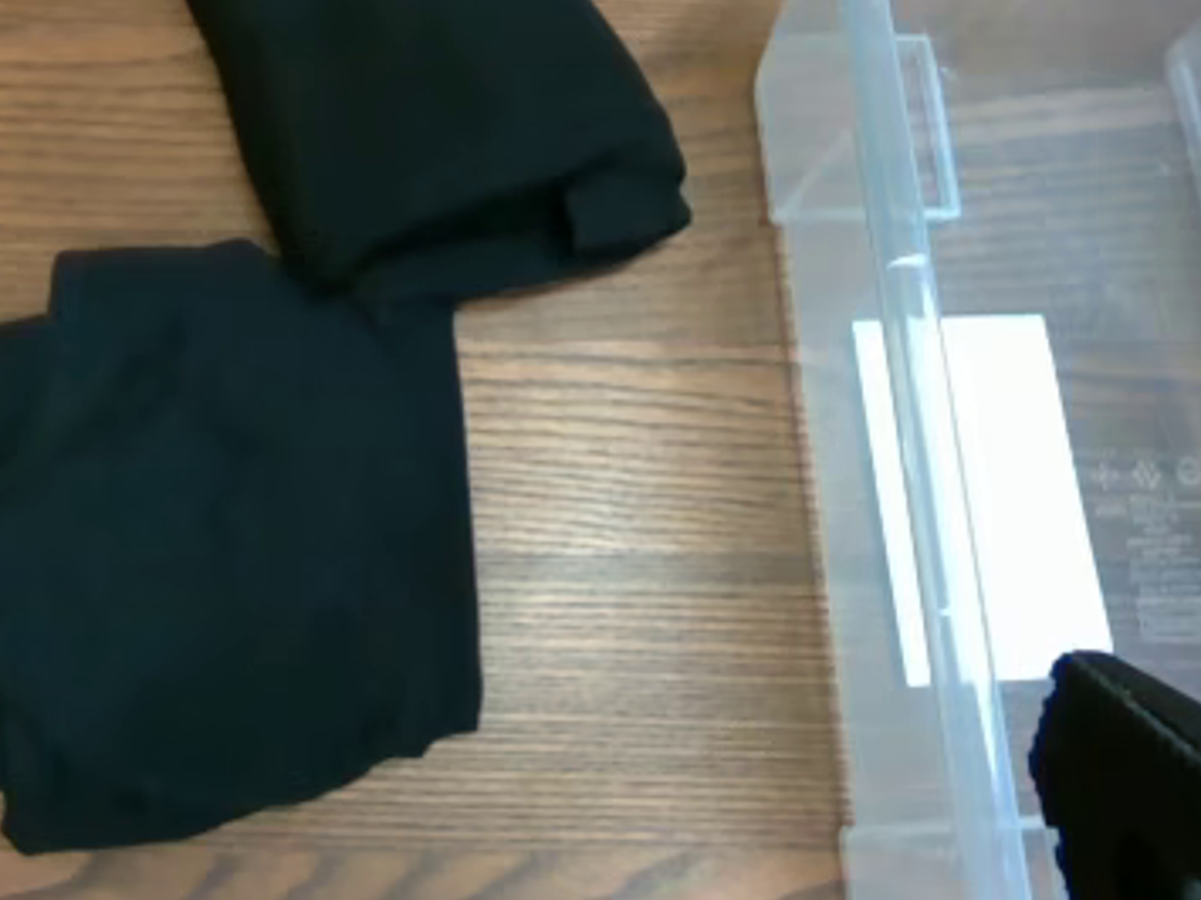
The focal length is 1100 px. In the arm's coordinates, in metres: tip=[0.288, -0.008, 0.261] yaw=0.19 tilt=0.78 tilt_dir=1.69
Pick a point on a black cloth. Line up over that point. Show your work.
Black cloth: at (191, 539)
Going straight down, the gripper lands at: (443, 676)
Error right in the image ≈ -0.075 m
Error up in the image ≈ 0.037 m
Image right, in the arm's axes = (cos(yaw), sin(yaw)) = (cos(0.19), sin(0.19)) = (0.982, 0.189)
Image up, in the arm's axes = (-sin(yaw), cos(yaw)) = (-0.189, 0.982)
Move = error right × image right + error up × image up = -0.075 × (0.982, 0.189) + 0.037 × (-0.189, 0.982) = (-0.081, 0.022) m
Target = tip + move = (0.288, -0.008) + (-0.081, 0.022) = (0.207, 0.014) m
Length of the move = √((-0.081)² + 0.022²) = 0.084 m
Lined up to begin with (within 0.02 m)? 0.084 ≥ 0.02, so no
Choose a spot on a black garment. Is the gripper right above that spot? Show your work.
Black garment: at (461, 157)
Going straight down, the gripper lands at: (443, 676)
Error right in the image ≈ 0.001 m
Error up in the image ≈ 0.152 m
Image right, in the arm's axes = (cos(yaw), sin(yaw)) = (cos(0.19), sin(0.19)) = (0.982, 0.189)
Image up, in the arm's axes = (-sin(yaw), cos(yaw)) = (-0.189, 0.982)
Move = error right × image right + error up × image up = 0.001 × (0.982, 0.189) + 0.152 × (-0.189, 0.982) = (-0.028, 0.149) m
Target = tip + move = (0.288, -0.008) + (-0.028, 0.149) = (0.260, 0.141) m
Length of the move = √((-0.028)² + 0.149²) = 0.152 m
Lined up (within 0.02 m)? 0.152 ≥ 0.02, so no
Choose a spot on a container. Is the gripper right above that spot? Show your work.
Container: at (1175, 59)
Going straight down, the gripper lands at: (443, 676)
Error right in the image ≈ 0.281 m
Error up in the image ≈ 0.232 m
Image right, in the arm's axes = (cos(yaw), sin(yaw)) = (cos(0.19), sin(0.19)) = (0.982, 0.189)
Image up, in the arm's axes = (-sin(yaw), cos(yaw)) = (-0.189, 0.982)
Move = error right × image right + error up × image up = 0.281 × (0.982, 0.189) + 0.232 × (-0.189, 0.982) = (0.232, 0.281) m
Target = tip + move = (0.288, -0.008) + (0.232, 0.281) = (0.520, 0.273) m
Length of the move = √(0.232² + 0.281²) = 0.364 m
Lined up (within 0.02 m)? 0.364 ≥ 0.02, so no
